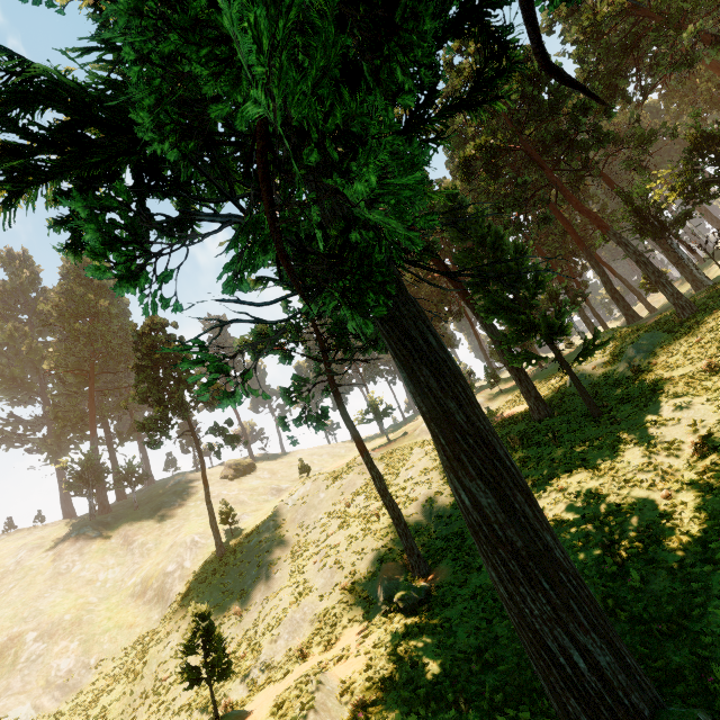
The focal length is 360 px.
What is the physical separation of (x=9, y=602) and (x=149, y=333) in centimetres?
2871

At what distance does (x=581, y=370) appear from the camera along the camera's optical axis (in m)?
26.1

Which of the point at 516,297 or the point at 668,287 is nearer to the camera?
the point at 516,297

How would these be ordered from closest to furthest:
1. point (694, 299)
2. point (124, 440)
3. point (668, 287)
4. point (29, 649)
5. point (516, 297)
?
1. point (516, 297)
2. point (668, 287)
3. point (694, 299)
4. point (29, 649)
5. point (124, 440)

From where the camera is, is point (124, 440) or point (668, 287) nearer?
point (668, 287)

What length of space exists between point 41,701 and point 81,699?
284 centimetres

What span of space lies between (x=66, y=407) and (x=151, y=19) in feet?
253

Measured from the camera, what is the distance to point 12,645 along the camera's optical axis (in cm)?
2914

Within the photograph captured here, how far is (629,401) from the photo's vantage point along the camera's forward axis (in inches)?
727

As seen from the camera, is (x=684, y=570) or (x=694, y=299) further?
(x=694, y=299)

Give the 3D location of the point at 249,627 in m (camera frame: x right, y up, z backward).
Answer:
(-7.17, -17.28, -23.28)

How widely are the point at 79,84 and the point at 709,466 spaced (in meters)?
20.8

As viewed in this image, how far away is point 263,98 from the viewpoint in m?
1.84

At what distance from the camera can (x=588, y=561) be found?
468 inches

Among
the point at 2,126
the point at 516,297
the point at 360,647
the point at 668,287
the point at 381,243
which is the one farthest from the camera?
the point at 668,287

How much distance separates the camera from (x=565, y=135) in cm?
2827

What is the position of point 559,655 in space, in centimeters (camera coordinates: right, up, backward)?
(390, -576, -703)

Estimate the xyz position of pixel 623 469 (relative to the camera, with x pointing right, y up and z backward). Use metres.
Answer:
(10.48, -4.36, -14.30)

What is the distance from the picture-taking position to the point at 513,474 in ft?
26.5

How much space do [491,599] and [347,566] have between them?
999cm

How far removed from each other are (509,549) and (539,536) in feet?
2.31

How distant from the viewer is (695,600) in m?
8.95

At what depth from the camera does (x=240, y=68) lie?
12.3ft
